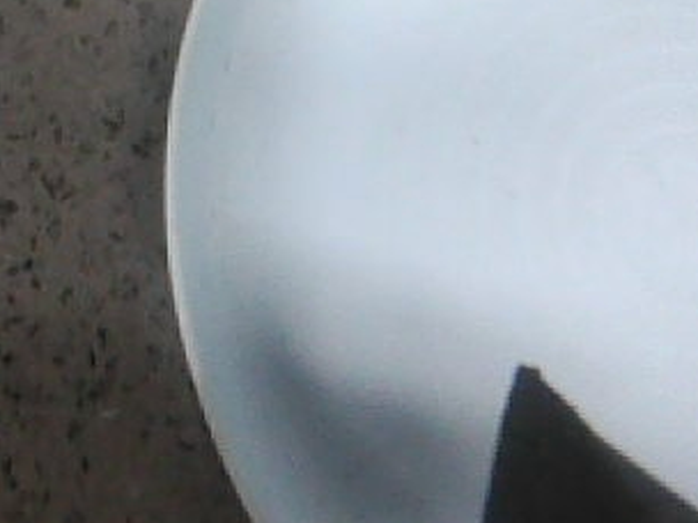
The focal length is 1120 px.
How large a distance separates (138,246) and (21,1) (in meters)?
0.045

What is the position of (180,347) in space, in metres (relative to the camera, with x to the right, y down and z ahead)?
(-0.027, 0.014, 0.180)

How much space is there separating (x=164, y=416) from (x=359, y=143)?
5.6cm

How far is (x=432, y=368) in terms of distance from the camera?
18.9cm

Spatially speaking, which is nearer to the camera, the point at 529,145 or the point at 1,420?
the point at 1,420

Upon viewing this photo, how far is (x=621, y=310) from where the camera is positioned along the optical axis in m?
0.199

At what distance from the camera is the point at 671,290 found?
20.2cm

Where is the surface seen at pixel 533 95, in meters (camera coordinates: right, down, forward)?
(0.032, -0.029, 0.200)

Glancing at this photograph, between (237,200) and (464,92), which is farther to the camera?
(464,92)

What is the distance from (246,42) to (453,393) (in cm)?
6.7

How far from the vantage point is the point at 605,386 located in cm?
19.7

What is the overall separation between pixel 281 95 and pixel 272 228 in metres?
0.022

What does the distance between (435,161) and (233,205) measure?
3.9 cm

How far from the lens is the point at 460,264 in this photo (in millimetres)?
193

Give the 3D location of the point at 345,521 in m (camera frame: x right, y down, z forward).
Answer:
(-0.001, 0.040, 0.176)

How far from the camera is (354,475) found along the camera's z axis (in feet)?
0.595

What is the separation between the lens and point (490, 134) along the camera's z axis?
0.197m

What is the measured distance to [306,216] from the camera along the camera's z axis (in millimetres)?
187

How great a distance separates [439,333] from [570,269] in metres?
0.026

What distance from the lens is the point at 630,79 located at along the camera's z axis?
0.206 meters

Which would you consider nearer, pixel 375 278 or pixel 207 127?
pixel 207 127
